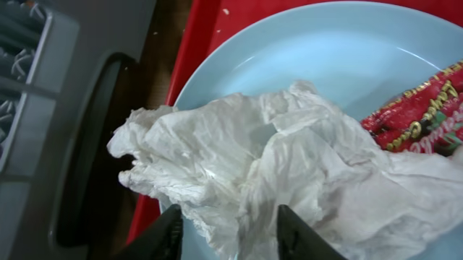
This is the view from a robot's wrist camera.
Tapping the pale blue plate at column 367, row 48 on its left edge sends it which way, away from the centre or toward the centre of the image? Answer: away from the centre
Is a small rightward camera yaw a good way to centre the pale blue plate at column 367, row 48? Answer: yes
